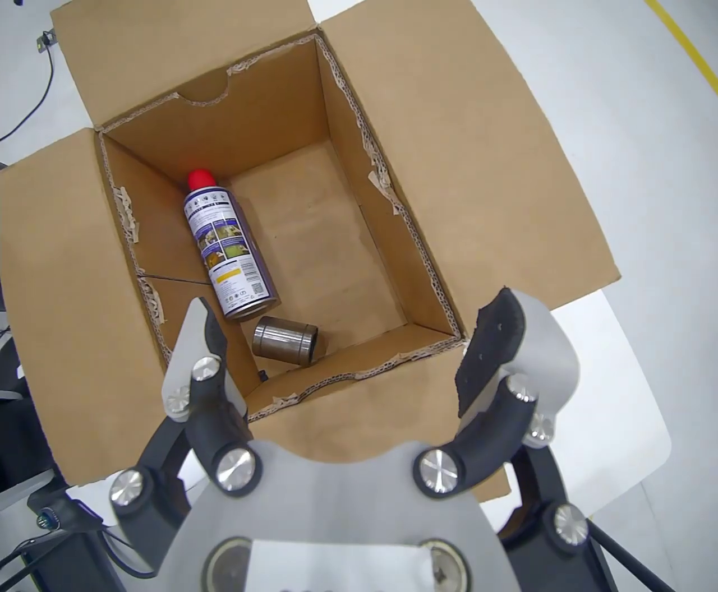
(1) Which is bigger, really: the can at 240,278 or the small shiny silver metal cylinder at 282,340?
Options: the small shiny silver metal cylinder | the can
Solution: the can
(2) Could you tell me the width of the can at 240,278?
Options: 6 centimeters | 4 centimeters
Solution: 6 centimeters
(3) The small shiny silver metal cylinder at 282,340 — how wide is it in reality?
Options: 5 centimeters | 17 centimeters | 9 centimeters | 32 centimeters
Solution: 5 centimeters
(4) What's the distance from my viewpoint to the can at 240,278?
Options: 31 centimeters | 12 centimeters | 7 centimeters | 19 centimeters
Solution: 31 centimeters
